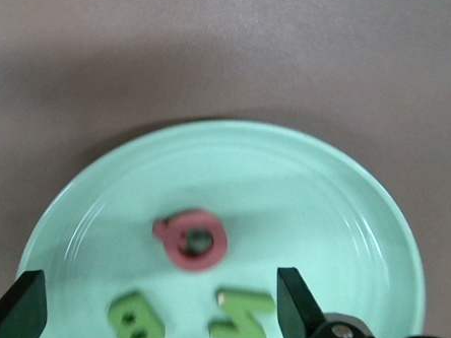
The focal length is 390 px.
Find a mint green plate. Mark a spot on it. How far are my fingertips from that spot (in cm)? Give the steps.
Where the fingertips would meet: pixel (161, 275), depth ≈ 16.4 cm
Mint green plate: pixel (297, 204), depth ≈ 19.9 cm
Forward = object depth − fingertip depth = 19.9 − 16.4 = 3.5 cm
Right of the fingertips ≈ 6.7 cm
Down from the fingertips ≈ -2.3 cm
Distance = √(forward² + right² + down²) = √(3.5² + 6.7² + (-2.3)²) = 7.9 cm
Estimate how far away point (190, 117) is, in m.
0.196
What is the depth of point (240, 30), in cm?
18.7
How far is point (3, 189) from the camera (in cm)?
20.1
